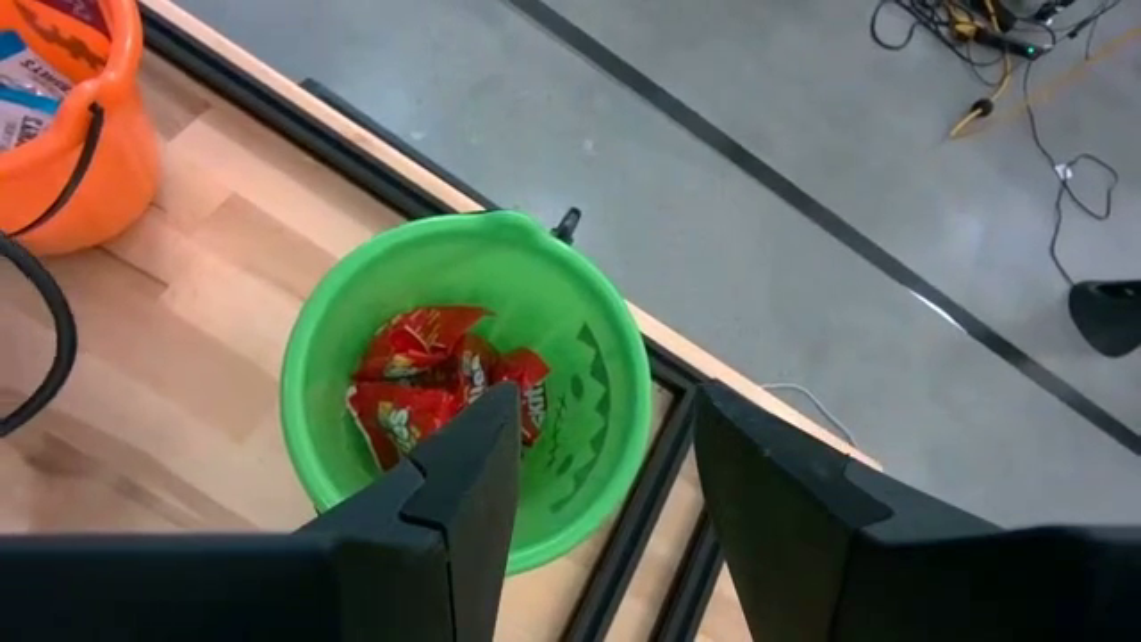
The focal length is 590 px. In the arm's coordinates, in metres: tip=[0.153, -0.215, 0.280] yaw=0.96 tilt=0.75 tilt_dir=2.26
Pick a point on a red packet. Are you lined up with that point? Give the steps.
Red packet: at (418, 337)
Going straight down, the gripper lands at: (473, 501)
Offset right in the image ~ -0.042 m
Offset up in the image ~ 0.079 m
Image right, in the arm's axes = (cos(yaw), sin(yaw)) = (cos(0.96), sin(0.96)) = (0.574, 0.819)
Image up, in the arm's axes = (-sin(yaw), cos(yaw)) = (-0.819, 0.574)
Move = offset right * image right + offset up * image up = -0.042 * (0.574, 0.819) + 0.079 * (-0.819, 0.574) = (-0.089, 0.011) m
New position = tip + move = (0.153, -0.215) + (-0.089, 0.011) = (0.064, -0.204) m
Length of the move = sqrt((-0.089)**2 + 0.011**2) = 0.090 m
Lined up (within 0.02 m)? 0.090 >= 0.02, so no
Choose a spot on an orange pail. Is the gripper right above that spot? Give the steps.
Orange pail: at (81, 172)
Going straight down, the gripper lands at: (473, 501)
Offset right in the image ~ -0.197 m
Offset up in the image ~ 0.133 m
Image right, in the arm's axes = (cos(yaw), sin(yaw)) = (cos(0.96), sin(0.96)) = (0.574, 0.819)
Image up, in the arm's axes = (-sin(yaw), cos(yaw)) = (-0.819, 0.574)
Move = offset right * image right + offset up * image up = -0.197 * (0.574, 0.819) + 0.133 * (-0.819, 0.574) = (-0.222, -0.085) m
New position = tip + move = (0.153, -0.215) + (-0.222, -0.085) = (-0.069, -0.300) m
Length of the move = sqrt((-0.222)**2 + (-0.085)**2) = 0.238 m
Lined up (within 0.02 m)? 0.238 >= 0.02, so no
